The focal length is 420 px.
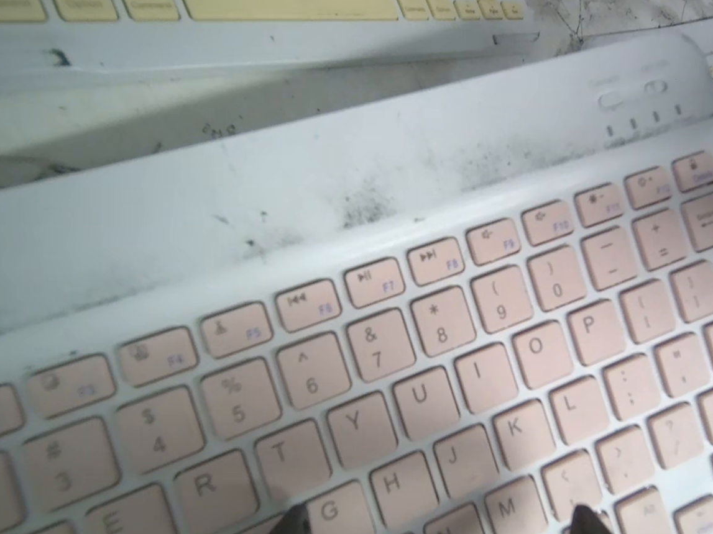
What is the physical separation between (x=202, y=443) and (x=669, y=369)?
0.387ft

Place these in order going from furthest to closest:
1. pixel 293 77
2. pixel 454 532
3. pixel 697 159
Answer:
pixel 293 77
pixel 697 159
pixel 454 532

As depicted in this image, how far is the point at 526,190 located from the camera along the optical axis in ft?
0.34

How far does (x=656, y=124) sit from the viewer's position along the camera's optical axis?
11.5 cm

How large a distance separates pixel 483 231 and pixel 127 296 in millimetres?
79

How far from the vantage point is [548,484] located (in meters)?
0.09

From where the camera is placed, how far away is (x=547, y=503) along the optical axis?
92mm

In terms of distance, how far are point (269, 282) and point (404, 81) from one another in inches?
4.46

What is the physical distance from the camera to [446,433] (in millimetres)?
95

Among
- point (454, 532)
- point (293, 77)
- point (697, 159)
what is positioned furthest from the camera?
point (293, 77)

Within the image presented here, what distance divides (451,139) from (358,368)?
5.9 cm

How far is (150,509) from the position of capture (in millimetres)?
88

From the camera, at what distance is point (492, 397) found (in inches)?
3.82

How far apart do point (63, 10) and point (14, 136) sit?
0.04m

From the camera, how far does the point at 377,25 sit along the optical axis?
175 millimetres

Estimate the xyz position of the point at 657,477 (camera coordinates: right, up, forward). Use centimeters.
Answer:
(8.1, -5.3, 9.7)

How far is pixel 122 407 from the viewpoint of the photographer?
0.09 metres

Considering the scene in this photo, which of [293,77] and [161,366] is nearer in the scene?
[161,366]

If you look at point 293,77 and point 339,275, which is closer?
point 339,275

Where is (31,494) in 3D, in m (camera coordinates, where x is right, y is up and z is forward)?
(-0.059, -0.040, 0.088)

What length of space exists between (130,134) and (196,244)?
0.175 ft

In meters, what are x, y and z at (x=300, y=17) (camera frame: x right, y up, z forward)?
(-0.018, 0.084, 0.160)

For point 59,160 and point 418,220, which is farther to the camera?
point 59,160
